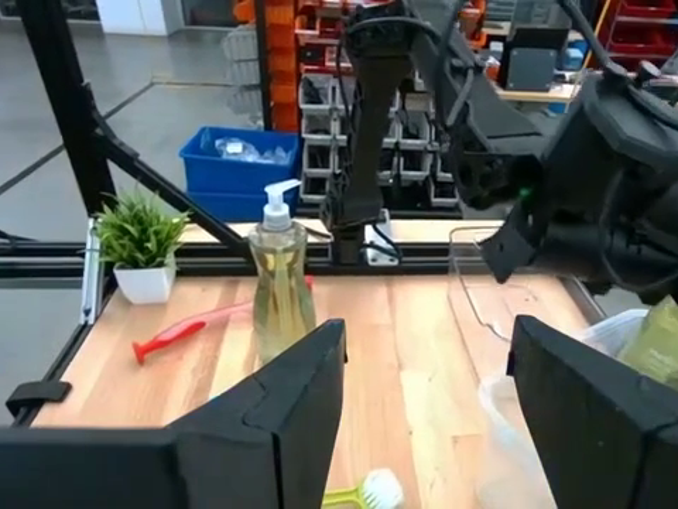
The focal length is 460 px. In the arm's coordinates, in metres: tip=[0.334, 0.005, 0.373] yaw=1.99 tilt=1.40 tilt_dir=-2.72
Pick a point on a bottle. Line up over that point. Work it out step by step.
Bottle: at (283, 301)
Spot straight below the gripper: below the picture
Gap right in the picture ≈ -0.119 m
Gap up in the picture ≈ 0.340 m
Picture right, in the arm's axes = (cos(yaw), sin(yaw)) = (cos(1.99), sin(1.99)) = (-0.407, 0.913)
Picture up, in the arm's axes = (-sin(yaw), cos(yaw)) = (-0.913, -0.407)
Move = gap right · picture right + gap up · picture up = -0.119 · (-0.407, 0.913) + 0.340 · (-0.913, -0.407) = (-0.262, -0.247) m
New position = tip + move = (0.334, 0.005) + (-0.262, -0.247) = (0.072, -0.242) m
Distance to move = √((-0.262)² + (-0.247)²) = 0.360 m
Lined up before the move (within 0.02 m)? 0.360 ≥ 0.02, so no
